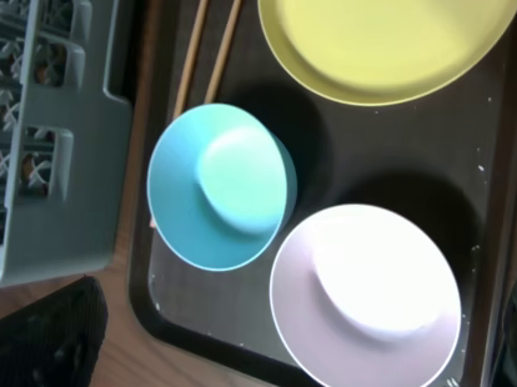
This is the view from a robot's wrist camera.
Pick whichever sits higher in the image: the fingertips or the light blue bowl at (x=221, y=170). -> the light blue bowl at (x=221, y=170)
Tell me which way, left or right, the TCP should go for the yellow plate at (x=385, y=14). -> right
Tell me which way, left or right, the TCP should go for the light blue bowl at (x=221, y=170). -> left
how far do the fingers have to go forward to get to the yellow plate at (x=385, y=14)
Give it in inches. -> 9.3
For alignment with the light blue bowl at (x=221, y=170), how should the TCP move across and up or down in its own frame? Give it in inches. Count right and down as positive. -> (-2.6, 2.9)
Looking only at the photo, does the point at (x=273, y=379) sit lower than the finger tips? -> yes
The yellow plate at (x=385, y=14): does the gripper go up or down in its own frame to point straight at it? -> up
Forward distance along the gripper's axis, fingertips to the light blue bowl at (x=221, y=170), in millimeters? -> 235
